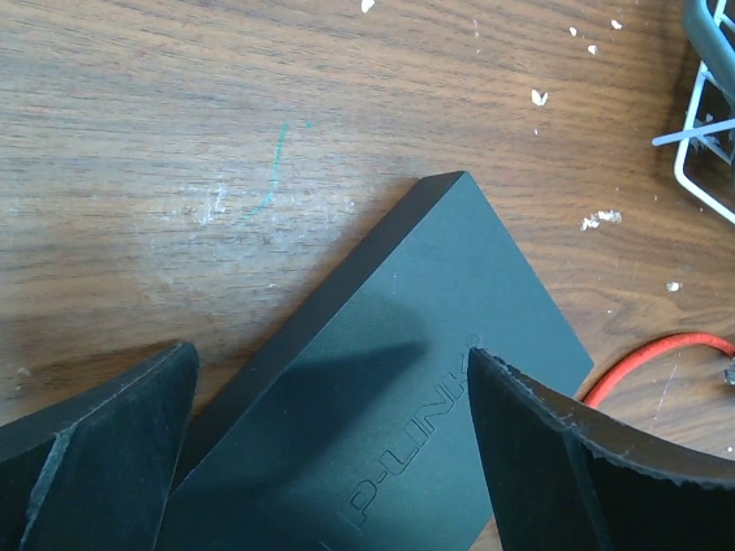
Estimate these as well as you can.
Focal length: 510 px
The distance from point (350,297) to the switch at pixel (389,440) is 4.8 cm.
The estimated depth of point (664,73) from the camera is 25.2 cm.
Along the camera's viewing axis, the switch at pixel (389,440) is 15.8 cm out.
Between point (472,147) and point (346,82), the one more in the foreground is point (346,82).
